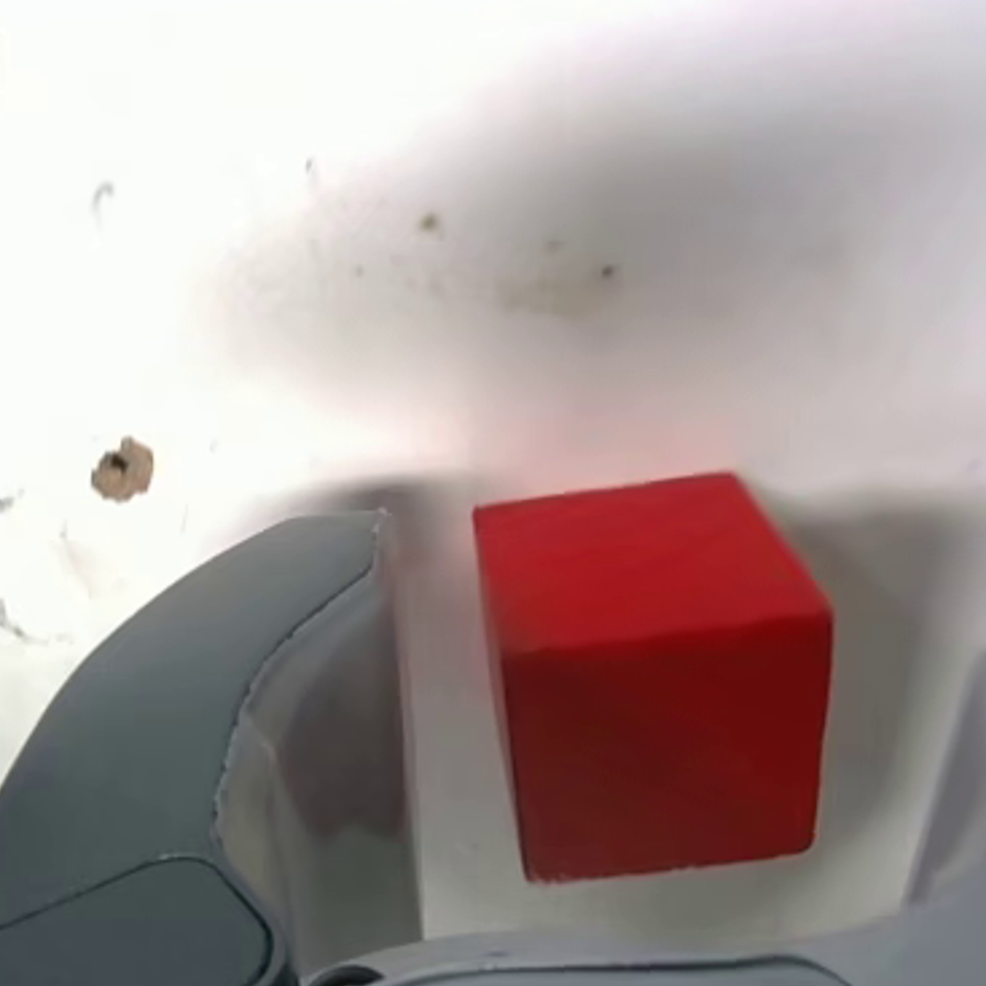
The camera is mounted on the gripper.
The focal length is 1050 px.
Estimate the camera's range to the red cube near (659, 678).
125 mm

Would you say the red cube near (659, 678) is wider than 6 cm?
Nope

